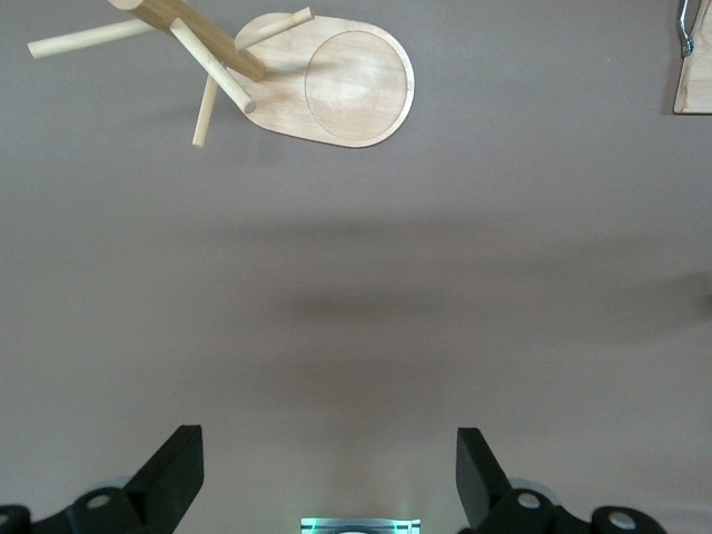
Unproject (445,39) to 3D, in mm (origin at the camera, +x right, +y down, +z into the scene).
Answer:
(98, -263, 485)

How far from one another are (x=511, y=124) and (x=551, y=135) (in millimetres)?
51

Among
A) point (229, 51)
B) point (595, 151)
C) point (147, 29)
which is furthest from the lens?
point (595, 151)

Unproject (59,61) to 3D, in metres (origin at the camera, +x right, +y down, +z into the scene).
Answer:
(-0.347, -0.243, 0.495)

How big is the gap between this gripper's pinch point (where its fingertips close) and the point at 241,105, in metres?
0.197

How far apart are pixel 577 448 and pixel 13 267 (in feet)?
2.773

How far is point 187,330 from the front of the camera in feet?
1.960

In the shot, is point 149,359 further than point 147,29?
Yes

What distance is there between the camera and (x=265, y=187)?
0.538 meters

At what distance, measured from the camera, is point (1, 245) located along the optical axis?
56.0 centimetres

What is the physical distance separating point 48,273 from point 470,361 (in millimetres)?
587

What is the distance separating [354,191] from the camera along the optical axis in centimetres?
53.9

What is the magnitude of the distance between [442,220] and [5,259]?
57.7cm

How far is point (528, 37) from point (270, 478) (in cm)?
70.4

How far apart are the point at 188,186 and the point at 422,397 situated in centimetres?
43.1

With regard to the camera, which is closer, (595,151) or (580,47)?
(580,47)

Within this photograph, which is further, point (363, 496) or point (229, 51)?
point (363, 496)

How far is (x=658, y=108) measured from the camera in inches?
19.91

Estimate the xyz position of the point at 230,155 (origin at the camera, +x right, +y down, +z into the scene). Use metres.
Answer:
(-0.157, -0.143, 0.526)

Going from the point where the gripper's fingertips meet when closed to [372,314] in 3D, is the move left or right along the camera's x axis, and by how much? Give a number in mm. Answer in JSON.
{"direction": "right", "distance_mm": 28}

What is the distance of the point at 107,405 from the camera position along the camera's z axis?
2.085 ft

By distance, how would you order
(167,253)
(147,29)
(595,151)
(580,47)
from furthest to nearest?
1. (167,253)
2. (595,151)
3. (580,47)
4. (147,29)

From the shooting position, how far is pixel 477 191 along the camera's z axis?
537mm

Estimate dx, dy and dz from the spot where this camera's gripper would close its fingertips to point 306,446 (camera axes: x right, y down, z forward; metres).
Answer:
(-0.070, 0.204, 0.491)

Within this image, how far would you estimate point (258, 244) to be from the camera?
56.0 centimetres

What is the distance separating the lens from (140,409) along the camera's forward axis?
63.8 centimetres

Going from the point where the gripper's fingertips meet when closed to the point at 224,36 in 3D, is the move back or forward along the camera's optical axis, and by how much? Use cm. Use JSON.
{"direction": "forward", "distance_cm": 17.9}
